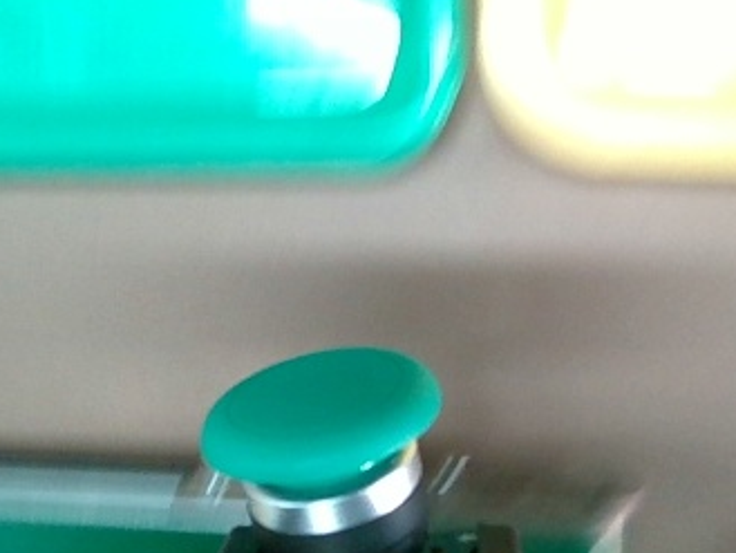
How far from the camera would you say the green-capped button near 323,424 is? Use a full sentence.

The range from the camera to the green-capped button near 323,424 is 5.3 inches.

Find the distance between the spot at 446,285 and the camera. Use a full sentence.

The distance between the lens and the spot at 446,285 is 10.7 inches.

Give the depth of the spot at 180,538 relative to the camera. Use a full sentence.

The spot at 180,538 has a depth from the camera of 8.7 inches.

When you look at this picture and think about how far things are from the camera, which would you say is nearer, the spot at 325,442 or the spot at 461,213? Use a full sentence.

Between the spot at 461,213 and the spot at 325,442, the nearer to the camera turns out to be the spot at 325,442.

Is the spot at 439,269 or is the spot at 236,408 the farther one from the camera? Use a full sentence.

For the spot at 439,269 versus the spot at 236,408, the deeper object is the spot at 439,269.

